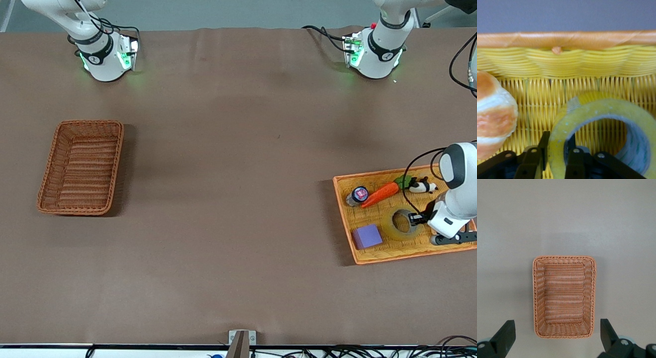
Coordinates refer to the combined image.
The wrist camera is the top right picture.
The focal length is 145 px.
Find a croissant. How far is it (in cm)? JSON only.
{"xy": [480, 111], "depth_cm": 13.2}
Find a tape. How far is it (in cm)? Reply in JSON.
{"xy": [611, 108], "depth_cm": 13.2}
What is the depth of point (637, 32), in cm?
11.1
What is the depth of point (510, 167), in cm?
10.6
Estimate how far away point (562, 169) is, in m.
0.138
